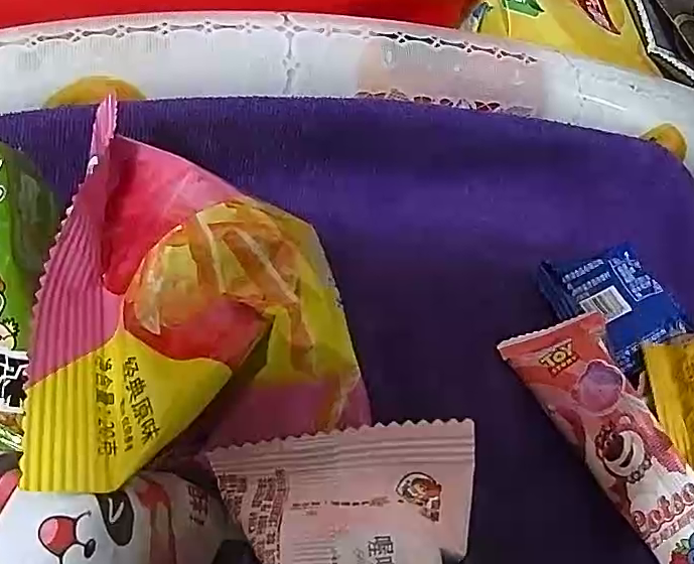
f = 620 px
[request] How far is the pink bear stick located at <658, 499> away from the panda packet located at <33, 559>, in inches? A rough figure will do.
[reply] 6 inches
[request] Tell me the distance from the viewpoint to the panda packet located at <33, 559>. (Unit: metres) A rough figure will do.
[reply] 0.08 metres
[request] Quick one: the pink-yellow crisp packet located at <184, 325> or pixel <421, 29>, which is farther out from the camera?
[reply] pixel <421, 29>
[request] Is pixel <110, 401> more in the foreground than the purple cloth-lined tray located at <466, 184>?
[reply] yes
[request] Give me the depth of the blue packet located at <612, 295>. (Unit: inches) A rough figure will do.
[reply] 9 inches
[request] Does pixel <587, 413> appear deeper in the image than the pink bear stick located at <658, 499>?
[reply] yes
